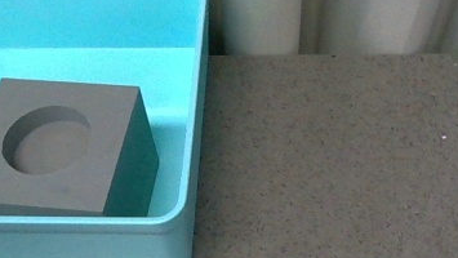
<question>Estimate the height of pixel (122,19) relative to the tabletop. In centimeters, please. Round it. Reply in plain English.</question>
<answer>Pixel (122,19) is 3 cm above the tabletop.</answer>
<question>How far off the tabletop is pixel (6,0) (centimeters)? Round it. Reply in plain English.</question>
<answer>Pixel (6,0) is 5 cm above the tabletop.</answer>
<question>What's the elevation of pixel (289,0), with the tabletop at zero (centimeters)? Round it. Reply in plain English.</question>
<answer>Pixel (289,0) is 5 cm above the tabletop.</answer>
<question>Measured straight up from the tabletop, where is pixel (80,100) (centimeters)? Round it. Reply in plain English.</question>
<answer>Pixel (80,100) is 8 cm above the tabletop.</answer>
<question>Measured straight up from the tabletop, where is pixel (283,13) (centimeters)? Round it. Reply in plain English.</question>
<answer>Relative to the tabletop, the height of pixel (283,13) is 4 cm.</answer>
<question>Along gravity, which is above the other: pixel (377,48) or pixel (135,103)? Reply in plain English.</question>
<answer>Of pixel (377,48) and pixel (135,103), pixel (135,103) is higher.</answer>
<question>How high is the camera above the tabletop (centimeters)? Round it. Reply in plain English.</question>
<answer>The lens's height over the tabletop is 31 cm.</answer>
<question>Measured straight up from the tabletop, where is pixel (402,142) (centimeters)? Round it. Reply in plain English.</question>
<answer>Measured up from the tabletop, pixel (402,142) is at 0 cm.</answer>
